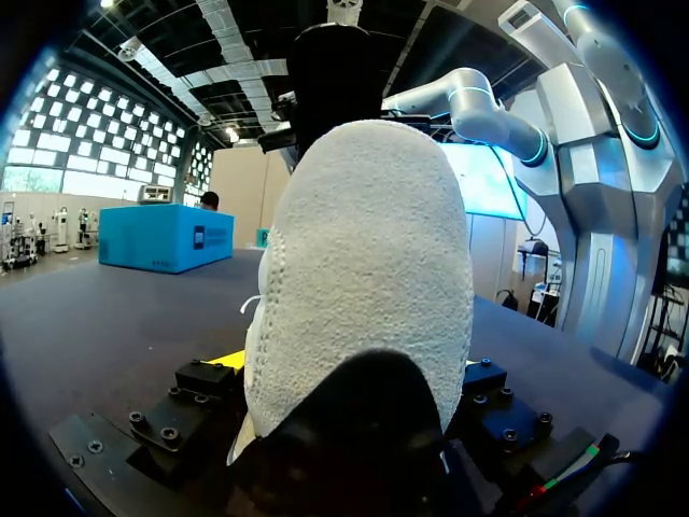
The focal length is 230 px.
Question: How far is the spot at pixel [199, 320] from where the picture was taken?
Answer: 20.2 cm

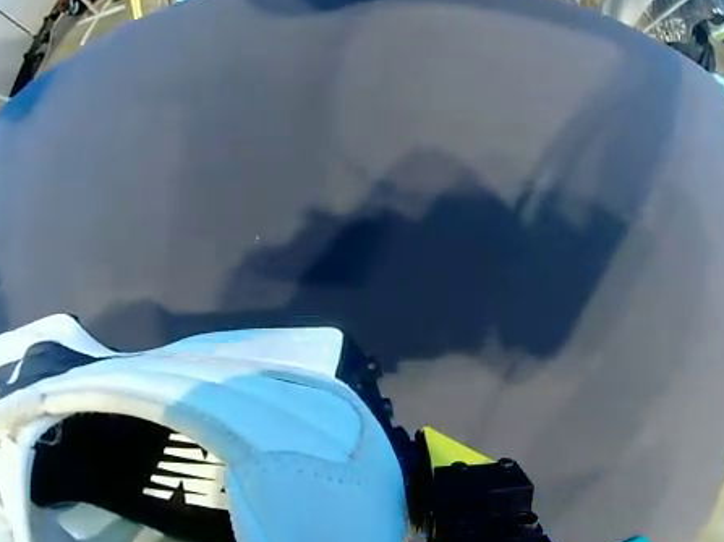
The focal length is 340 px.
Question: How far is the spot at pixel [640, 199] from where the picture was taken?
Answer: 23.5 cm

